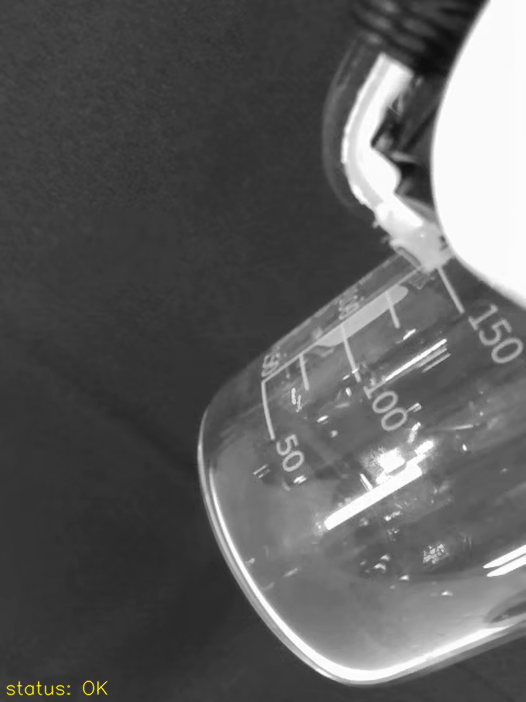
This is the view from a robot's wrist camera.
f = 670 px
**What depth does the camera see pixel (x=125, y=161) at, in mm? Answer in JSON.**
{"value_mm": 248}

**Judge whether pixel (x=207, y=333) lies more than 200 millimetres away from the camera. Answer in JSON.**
{"value": true}

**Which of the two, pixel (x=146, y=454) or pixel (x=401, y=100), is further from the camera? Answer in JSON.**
{"value": "pixel (x=146, y=454)"}

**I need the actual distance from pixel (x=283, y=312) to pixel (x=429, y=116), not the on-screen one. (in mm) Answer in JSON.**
{"value_mm": 143}

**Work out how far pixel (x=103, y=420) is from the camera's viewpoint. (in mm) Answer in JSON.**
{"value_mm": 304}

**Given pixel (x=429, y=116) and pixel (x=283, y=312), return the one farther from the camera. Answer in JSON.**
{"value": "pixel (x=283, y=312)"}

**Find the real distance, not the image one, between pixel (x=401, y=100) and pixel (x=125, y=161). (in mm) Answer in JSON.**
{"value_mm": 144}

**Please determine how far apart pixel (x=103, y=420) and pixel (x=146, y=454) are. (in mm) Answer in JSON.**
{"value_mm": 25}

